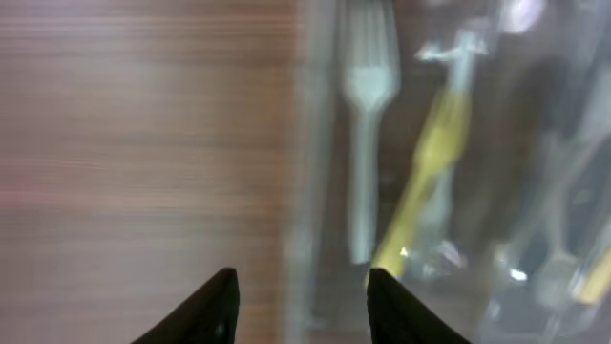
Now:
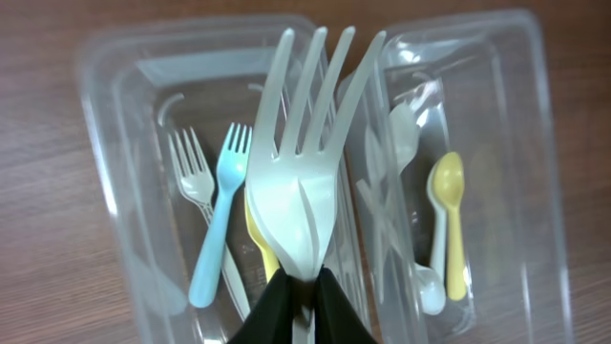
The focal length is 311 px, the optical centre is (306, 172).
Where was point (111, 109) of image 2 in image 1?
out of view
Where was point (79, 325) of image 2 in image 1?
[183, 204]
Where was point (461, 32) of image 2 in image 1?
out of view
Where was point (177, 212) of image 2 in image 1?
[321, 108]
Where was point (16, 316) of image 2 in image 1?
[124, 175]
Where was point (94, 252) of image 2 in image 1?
[216, 129]
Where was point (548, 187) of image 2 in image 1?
out of view
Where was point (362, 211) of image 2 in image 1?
[533, 173]
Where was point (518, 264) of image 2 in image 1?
out of view
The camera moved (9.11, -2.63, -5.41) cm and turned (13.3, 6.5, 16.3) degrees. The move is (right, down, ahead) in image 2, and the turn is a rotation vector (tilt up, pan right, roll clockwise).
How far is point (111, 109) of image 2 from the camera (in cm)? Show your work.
Match in image 1: out of view, so can't triangulate
Depth ≈ 24.7 cm
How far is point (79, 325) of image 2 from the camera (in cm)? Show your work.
Match in image 1: (183, 204)
Lens distortion: small
With the camera's turn undone = (183, 204) rotated by (-13.3, -6.5, -16.3) degrees = (157, 327)
Shift in x = 157 - 79 = 78 px
Pixels from centre = 157 - 306 = -149 px
Depth = (focal length * move right - pixels from centre * move ahead) / shift = (311 * 9.11 - (-149) * (-5.41)) / 78 = (2833.21 - 806.09) / 78 = 2027.12 / 78 = 26.0 cm
